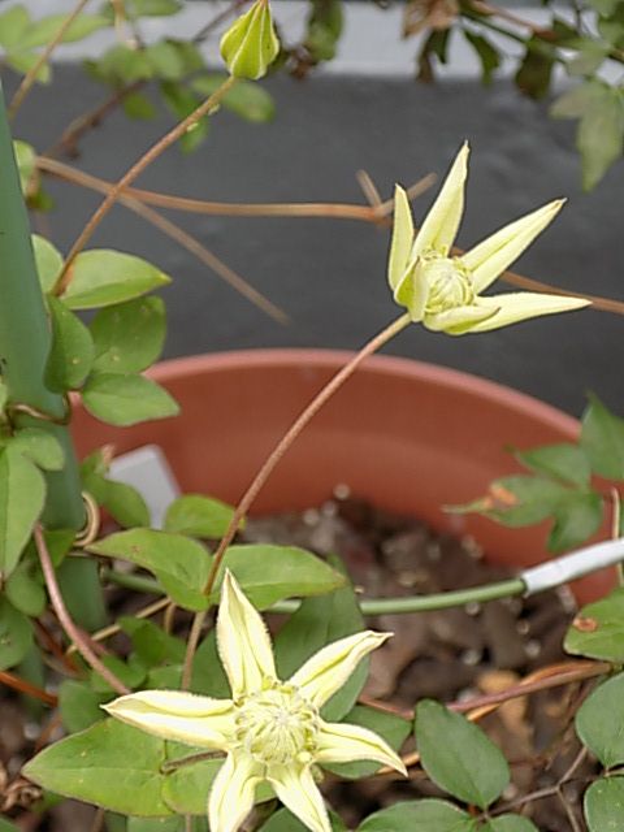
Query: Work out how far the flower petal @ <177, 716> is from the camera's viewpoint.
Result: Estimated at 34 cm.
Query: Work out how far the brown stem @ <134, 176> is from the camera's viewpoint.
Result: Estimated at 41 cm.
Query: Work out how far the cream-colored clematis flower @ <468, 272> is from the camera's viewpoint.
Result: Estimated at 39 cm.
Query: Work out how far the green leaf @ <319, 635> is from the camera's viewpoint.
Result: Estimated at 41 cm.
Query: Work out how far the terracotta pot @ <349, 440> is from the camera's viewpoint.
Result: Estimated at 66 cm.
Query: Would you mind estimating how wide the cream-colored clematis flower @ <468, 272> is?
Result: The cream-colored clematis flower @ <468, 272>: about 4 cm.
